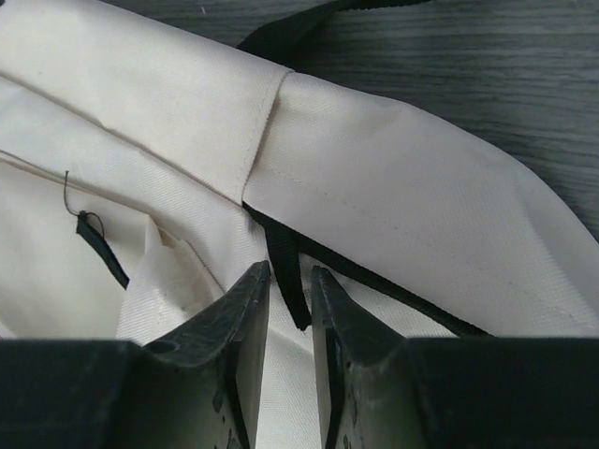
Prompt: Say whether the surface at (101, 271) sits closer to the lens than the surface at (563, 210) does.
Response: no

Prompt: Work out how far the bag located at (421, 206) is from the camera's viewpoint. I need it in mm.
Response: 125 millimetres

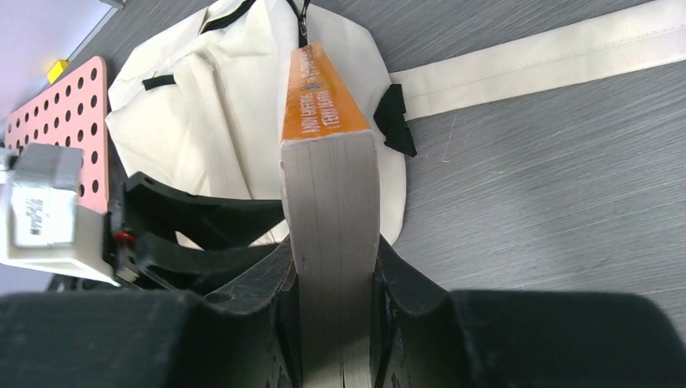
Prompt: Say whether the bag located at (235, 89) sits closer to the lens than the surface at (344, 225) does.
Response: no

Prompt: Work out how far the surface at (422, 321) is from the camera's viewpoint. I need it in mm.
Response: 45 millimetres

